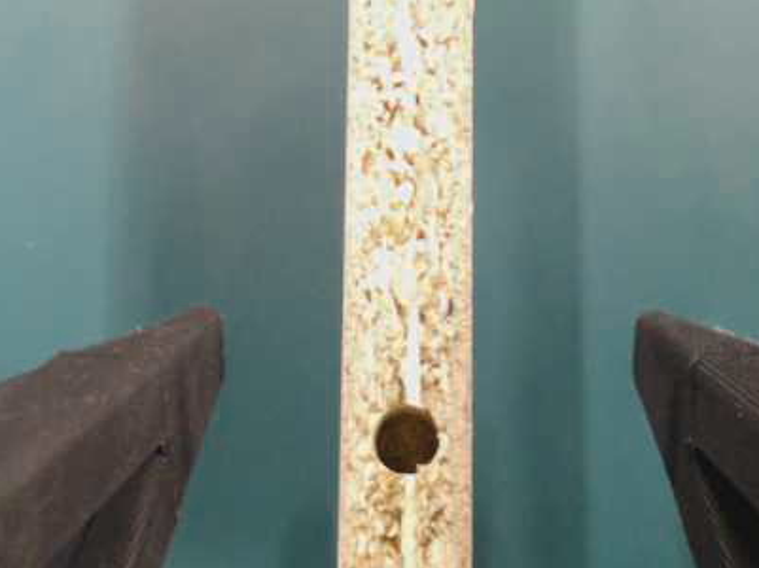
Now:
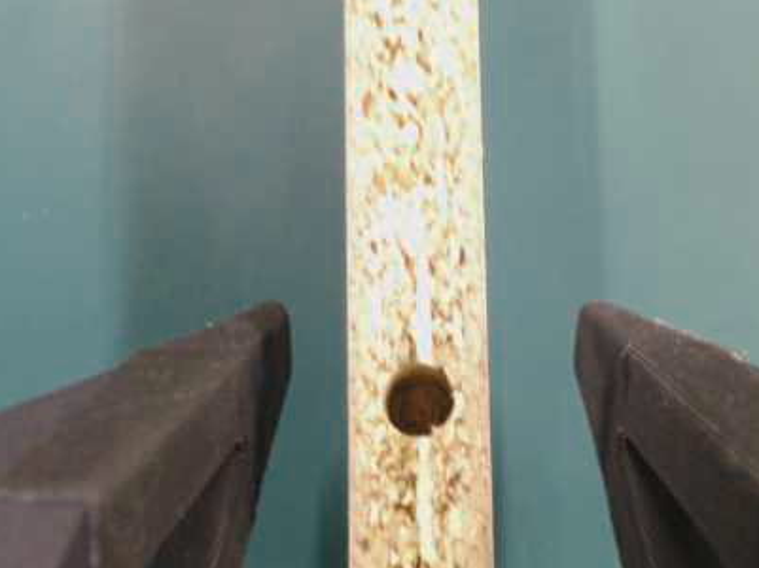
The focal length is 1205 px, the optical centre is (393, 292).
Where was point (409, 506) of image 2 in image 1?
[395, 538]
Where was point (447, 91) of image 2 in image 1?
[441, 152]
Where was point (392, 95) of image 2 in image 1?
[390, 154]
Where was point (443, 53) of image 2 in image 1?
[439, 117]
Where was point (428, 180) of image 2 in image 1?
[421, 235]
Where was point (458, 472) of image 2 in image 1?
[442, 508]
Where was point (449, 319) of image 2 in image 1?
[437, 364]
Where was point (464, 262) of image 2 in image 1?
[452, 312]
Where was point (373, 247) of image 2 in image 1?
[368, 295]
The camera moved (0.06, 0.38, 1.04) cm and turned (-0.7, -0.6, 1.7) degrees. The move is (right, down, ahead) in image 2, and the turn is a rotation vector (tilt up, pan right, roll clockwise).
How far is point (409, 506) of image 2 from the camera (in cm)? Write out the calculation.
Same point in image 1: (395, 538)
Lens distortion: small
With the camera's turn undone = (395, 538) rotated by (0.7, 0.6, -1.7) degrees = (415, 522)
Disparity in y = 522 − 506 = 16 px
Pixels from centre = 522 − 292 = 230 px
Depth = (focal length × move down − pixels from centre × move ahead) ÷ disparity = (1205 × 0.38 − 230 × 1.04) ÷ 16 = (457.9 − 239.2) ÷ 16 = 218.7 ÷ 16 = 13.7 cm
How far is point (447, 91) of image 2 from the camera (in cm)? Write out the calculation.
Same point in image 1: (441, 152)
Lens distortion: small
With the camera's turn undone = (441, 152) rotated by (0.7, 0.6, -1.7) degrees = (449, 135)
Disparity in y = 135 − 91 = 44 px
Pixels from centre = 135 − 292 = -157 px
Depth = (focal length × move down − pixels from centre × move ahead) ÷ disparity = (1205 × 0.38 − (-157) × 1.04) ÷ 44 = (457.9 − (-163.28)) ÷ 44 = 621.18 ÷ 44 = 14.1 cm
